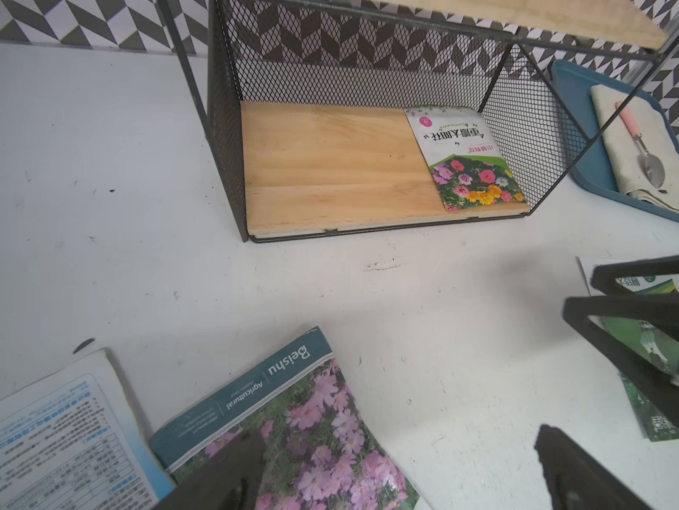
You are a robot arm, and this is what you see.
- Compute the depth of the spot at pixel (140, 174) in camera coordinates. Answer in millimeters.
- I'd say 276 mm.
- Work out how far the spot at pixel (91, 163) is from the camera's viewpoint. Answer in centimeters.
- 27.7 cm, roughly.
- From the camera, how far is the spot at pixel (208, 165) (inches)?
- About 11.4 in from the camera.
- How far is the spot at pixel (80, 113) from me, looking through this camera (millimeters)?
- Estimated at 304 mm.
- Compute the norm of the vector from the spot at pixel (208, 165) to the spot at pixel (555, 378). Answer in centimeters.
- 35.9 cm
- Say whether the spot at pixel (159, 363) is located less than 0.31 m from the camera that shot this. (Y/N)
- Y
